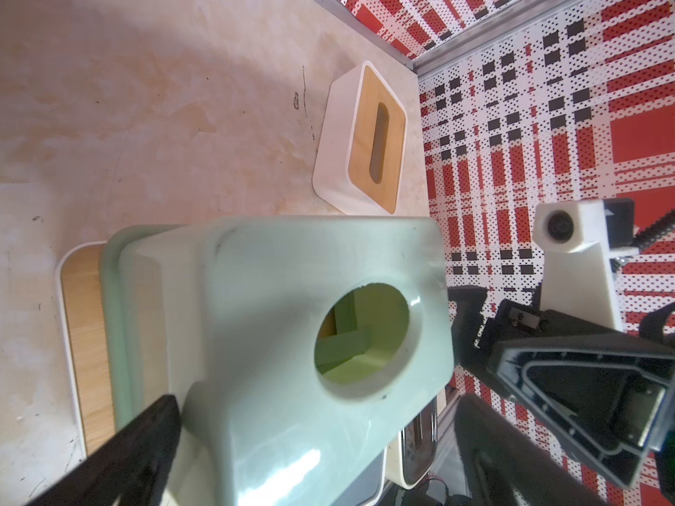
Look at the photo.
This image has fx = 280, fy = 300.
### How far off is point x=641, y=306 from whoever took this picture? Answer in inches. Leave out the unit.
20.3

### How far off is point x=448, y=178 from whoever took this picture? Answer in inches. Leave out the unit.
27.1

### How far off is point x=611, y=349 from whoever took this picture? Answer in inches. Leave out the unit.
5.8

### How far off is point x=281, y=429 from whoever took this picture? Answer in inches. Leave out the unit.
3.7

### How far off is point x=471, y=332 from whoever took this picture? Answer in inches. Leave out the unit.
10.2

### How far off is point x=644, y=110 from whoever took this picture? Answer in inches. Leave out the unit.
19.1

